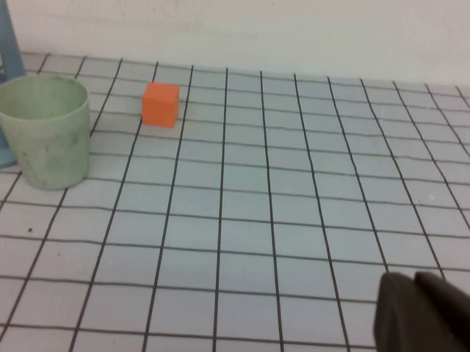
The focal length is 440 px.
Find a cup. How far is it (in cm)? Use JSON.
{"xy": [47, 132], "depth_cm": 37.8}
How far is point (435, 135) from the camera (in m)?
0.548
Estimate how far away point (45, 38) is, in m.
0.580
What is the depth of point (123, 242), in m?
0.369
